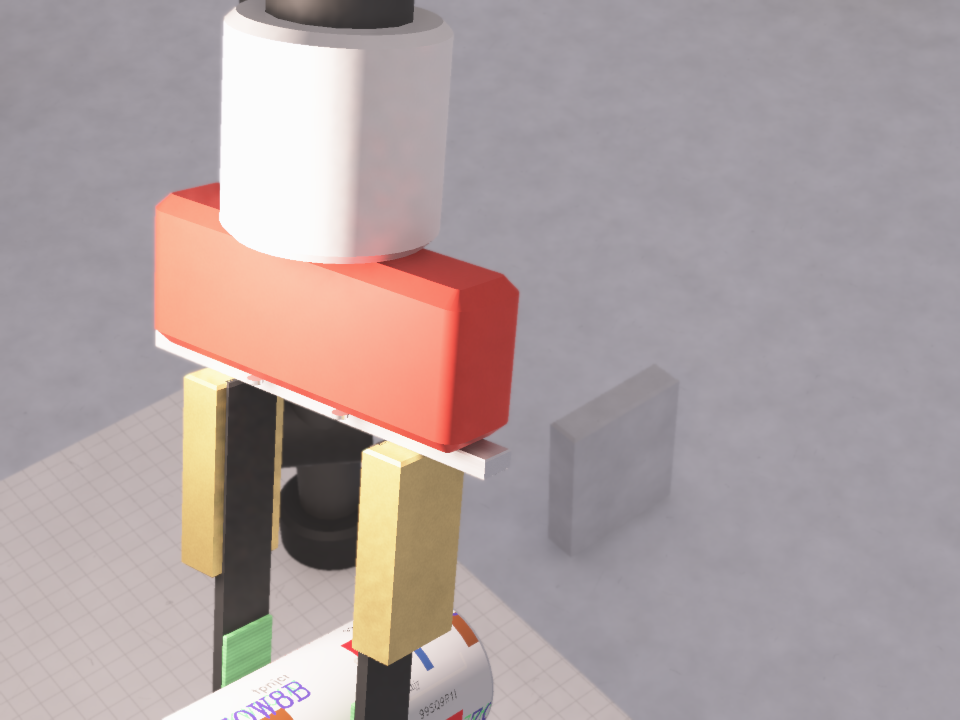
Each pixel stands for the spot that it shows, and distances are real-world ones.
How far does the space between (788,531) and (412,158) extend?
1902mm

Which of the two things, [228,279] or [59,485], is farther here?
[59,485]

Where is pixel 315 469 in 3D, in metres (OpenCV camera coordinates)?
(-0.099, 0.066, 1.072)

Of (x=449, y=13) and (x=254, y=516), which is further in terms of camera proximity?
(x=449, y=13)

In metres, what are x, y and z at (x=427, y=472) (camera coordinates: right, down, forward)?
(-0.015, 0.032, 0.499)

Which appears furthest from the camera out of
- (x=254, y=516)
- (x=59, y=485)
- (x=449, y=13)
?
(x=449, y=13)

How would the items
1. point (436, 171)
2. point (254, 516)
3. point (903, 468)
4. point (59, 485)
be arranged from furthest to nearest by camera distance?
point (903, 468), point (59, 485), point (254, 516), point (436, 171)

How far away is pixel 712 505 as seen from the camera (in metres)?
2.35

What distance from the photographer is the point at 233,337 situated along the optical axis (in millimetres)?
518

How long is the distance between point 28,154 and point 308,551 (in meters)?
2.04

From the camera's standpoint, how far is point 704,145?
9.765ft

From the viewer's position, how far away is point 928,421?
8.077 ft

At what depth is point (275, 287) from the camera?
50.2cm

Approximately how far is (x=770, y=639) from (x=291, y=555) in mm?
1178

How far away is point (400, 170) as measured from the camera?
0.47 m

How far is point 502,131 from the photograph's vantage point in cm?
301.5

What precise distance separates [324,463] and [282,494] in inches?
2.54

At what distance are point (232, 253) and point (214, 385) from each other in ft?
0.14

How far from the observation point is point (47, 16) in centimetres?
332.2

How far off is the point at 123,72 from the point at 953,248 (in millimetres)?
1475

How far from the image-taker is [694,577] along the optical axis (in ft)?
7.38

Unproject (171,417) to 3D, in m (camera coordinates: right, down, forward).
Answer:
(-0.213, 0.040, 1.223)
